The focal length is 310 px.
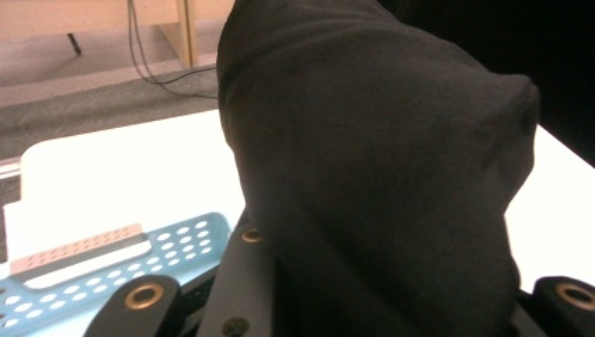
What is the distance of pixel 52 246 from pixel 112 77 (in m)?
1.36

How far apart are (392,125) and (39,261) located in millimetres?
244

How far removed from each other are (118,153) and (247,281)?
0.39m

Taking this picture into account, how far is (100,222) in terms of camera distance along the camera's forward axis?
307 millimetres

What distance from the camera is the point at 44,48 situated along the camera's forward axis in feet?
4.66

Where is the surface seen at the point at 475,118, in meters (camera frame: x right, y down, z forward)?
(0.035, -0.010, 0.061)

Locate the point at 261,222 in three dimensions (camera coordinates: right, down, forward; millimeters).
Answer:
(-9, 13, 74)

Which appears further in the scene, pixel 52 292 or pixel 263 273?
pixel 52 292

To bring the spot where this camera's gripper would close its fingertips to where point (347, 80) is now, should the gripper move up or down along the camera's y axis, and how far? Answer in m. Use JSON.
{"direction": "up", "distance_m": 0.027}

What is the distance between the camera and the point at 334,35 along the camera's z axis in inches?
2.85

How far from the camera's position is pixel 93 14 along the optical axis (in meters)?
1.11

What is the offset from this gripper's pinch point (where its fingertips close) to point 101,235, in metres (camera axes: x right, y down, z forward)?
(-0.150, 0.040, 0.103)

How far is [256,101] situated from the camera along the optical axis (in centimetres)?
7.8

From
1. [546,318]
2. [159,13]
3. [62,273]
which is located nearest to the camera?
[546,318]

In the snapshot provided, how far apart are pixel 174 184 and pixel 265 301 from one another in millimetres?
319

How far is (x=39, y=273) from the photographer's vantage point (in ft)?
0.66

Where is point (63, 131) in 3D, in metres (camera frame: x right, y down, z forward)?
(-0.904, -0.145, 1.166)

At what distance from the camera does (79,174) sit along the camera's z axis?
357 mm

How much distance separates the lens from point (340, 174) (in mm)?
63

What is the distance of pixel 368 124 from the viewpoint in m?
0.06

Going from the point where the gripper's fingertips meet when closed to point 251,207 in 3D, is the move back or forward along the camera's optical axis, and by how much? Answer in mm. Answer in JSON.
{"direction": "back", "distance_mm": 37}

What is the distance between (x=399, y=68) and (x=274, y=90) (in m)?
0.03

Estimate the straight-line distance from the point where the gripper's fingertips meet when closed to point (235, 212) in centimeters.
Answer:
24.6

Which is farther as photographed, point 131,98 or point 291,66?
point 131,98

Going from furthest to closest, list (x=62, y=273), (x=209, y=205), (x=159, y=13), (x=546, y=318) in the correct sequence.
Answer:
(x=159, y=13)
(x=209, y=205)
(x=62, y=273)
(x=546, y=318)

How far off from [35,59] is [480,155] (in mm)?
1857

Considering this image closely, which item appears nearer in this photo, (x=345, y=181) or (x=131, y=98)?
(x=345, y=181)
